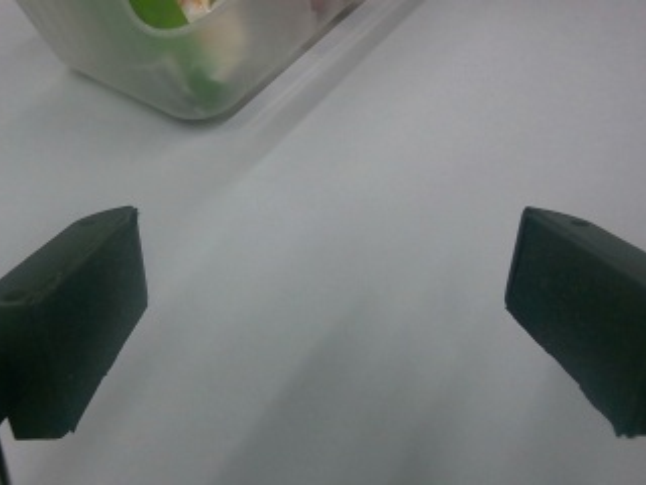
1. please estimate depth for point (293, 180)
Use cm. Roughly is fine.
roughly 18 centimeters
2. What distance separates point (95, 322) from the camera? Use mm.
roughly 77 millimeters
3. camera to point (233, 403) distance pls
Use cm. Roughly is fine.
roughly 13 centimeters
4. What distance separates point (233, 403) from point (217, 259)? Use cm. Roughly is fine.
roughly 5 centimeters
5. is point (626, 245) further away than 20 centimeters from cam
nope
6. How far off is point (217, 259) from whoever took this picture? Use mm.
roughly 163 millimeters
